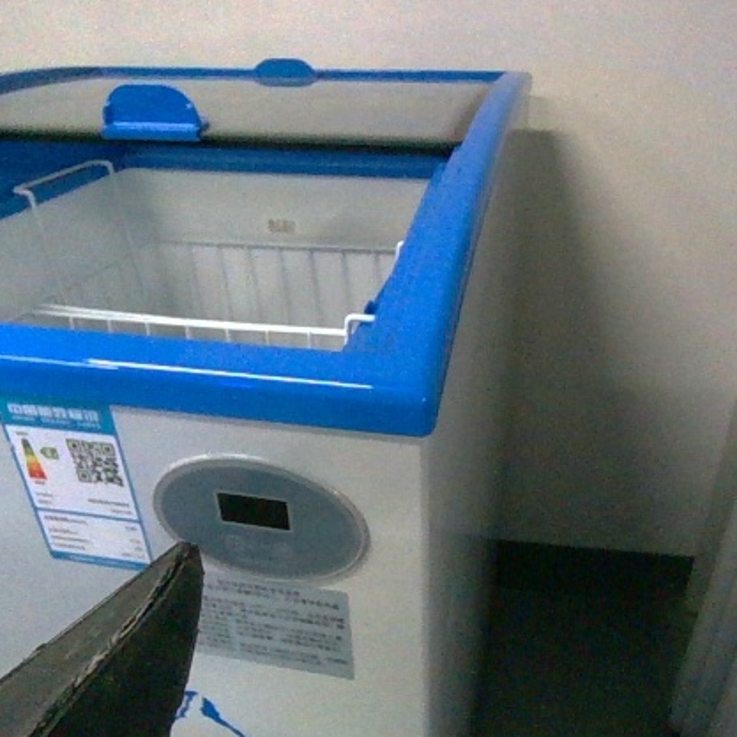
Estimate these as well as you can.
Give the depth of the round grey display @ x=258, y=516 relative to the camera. It's about 0.357 m away.
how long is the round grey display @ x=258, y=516 It comes to about 0.105 m.
